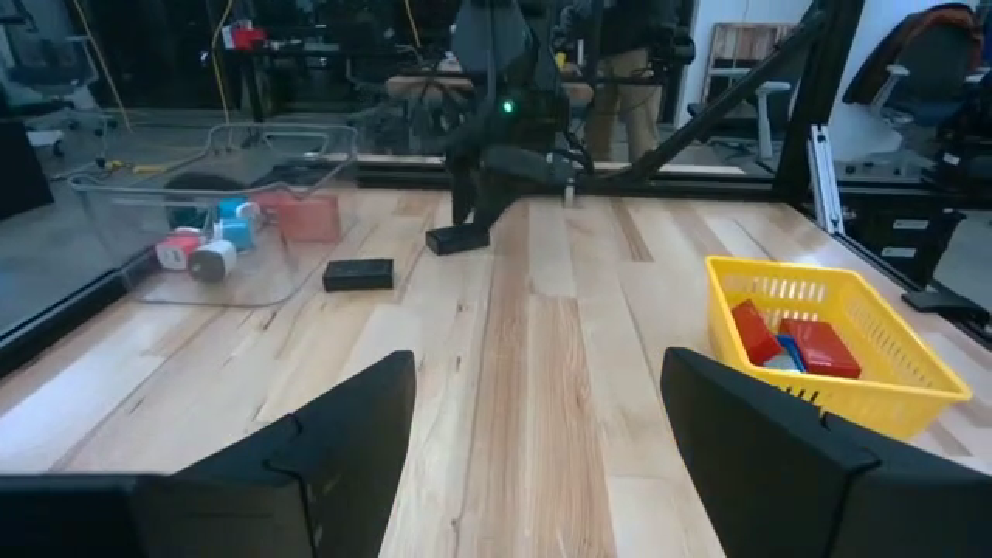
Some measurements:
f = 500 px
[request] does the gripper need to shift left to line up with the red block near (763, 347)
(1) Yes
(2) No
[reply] (2)
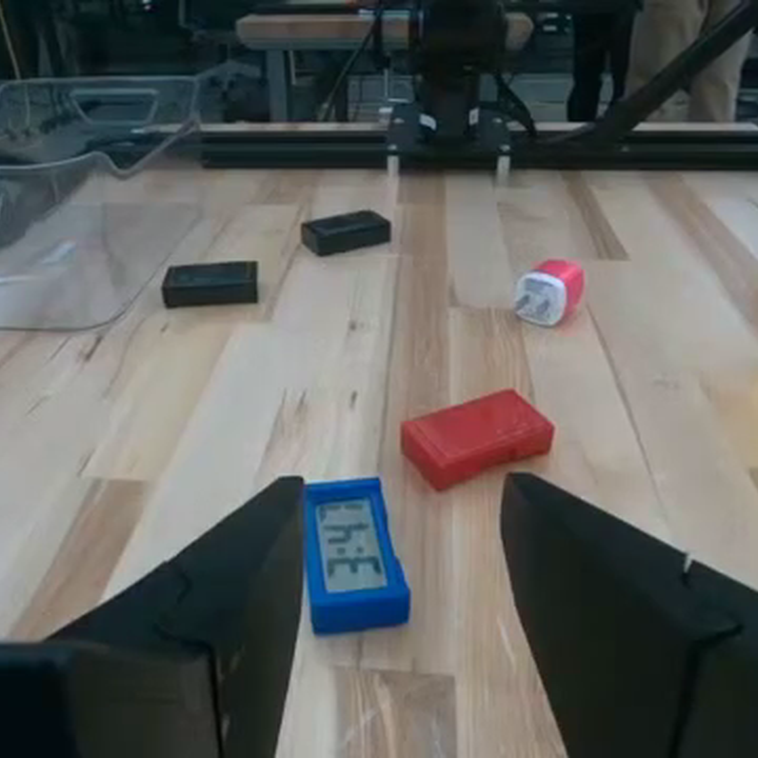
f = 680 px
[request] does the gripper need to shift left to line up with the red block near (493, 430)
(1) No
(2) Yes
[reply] (1)
